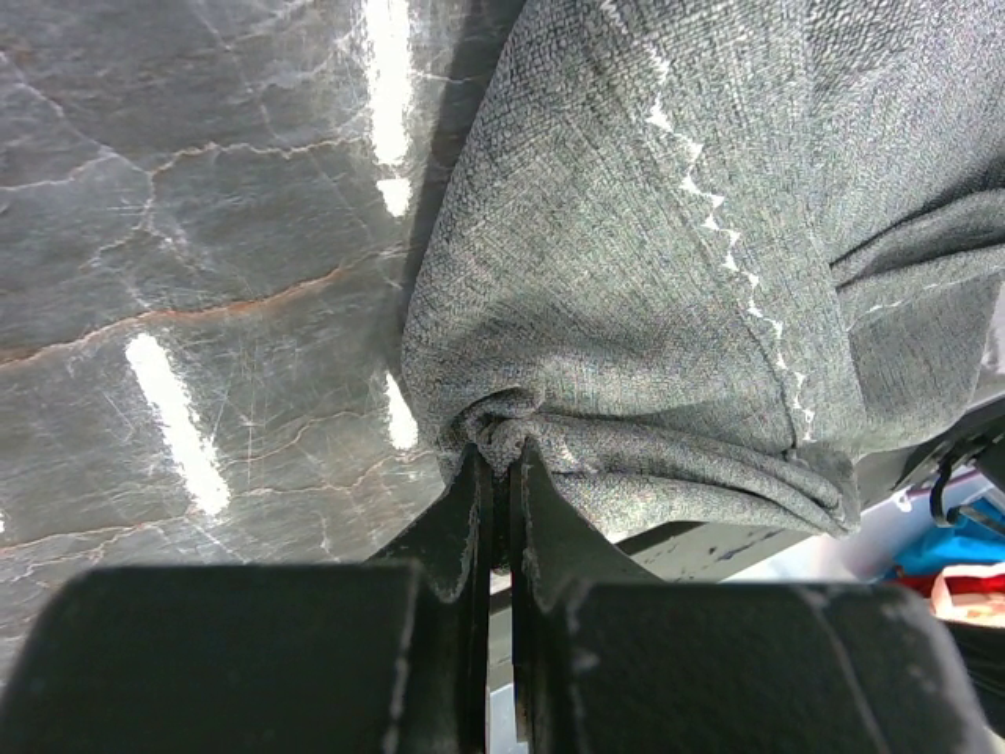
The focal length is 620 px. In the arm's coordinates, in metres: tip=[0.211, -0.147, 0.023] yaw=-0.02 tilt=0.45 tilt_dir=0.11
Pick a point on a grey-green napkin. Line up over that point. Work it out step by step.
Grey-green napkin: at (660, 267)
Spot straight below the gripper: (491, 433)
Gap right in the picture ≈ 0.048 m
Gap up in the picture ≈ 0.032 m
Picture right, in the arm's axes = (cos(yaw), sin(yaw)) = (cos(-0.02), sin(-0.02)) = (1.000, -0.020)
Picture up, in the arm's axes = (-sin(yaw), cos(yaw)) = (0.020, 1.000)
Move = gap right × picture right + gap up × picture up = 0.048 × (1.000, -0.020) + 0.032 × (0.020, 1.000) = (0.049, 0.031) m
Target = tip + move = (0.211, -0.147) + (0.049, 0.031) = (0.260, -0.116) m
Length of the move = √(0.049² + 0.031²) = 0.058 m
Lined up before the move (within 0.02 m)? 0.058 ≥ 0.02, so no
